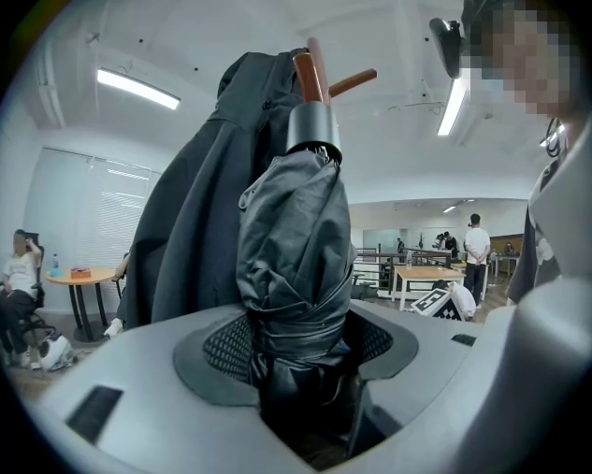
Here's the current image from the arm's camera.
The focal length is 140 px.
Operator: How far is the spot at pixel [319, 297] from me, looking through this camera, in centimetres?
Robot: Somewhere near 8.8 centimetres.
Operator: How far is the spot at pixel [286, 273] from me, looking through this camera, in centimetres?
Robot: Somewhere near 8.8 centimetres.
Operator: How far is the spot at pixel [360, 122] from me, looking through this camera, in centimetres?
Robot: Somewhere near 190.1 centimetres.
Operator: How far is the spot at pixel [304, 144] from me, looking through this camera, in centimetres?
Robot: Somewhere near 10.4 centimetres.
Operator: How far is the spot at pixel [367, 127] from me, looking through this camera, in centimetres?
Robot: Somewhere near 192.0 centimetres.
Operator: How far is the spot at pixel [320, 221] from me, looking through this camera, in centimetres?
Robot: Somewhere near 8.7 centimetres.
